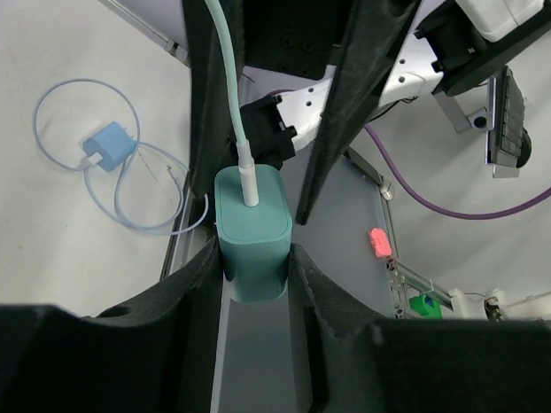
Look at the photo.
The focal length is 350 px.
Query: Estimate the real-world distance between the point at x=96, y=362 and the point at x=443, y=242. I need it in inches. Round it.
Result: 50
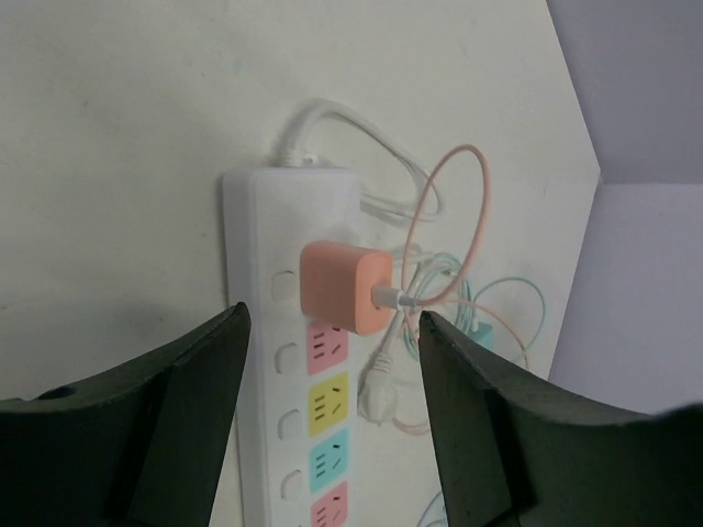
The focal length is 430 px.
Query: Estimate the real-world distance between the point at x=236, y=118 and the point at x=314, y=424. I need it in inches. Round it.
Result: 7
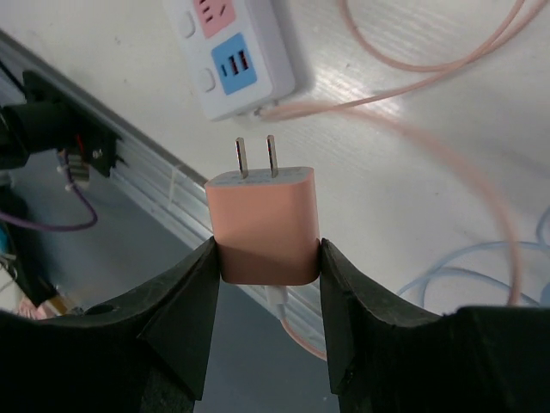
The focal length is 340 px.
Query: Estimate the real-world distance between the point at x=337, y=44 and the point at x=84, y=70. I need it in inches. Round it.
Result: 13
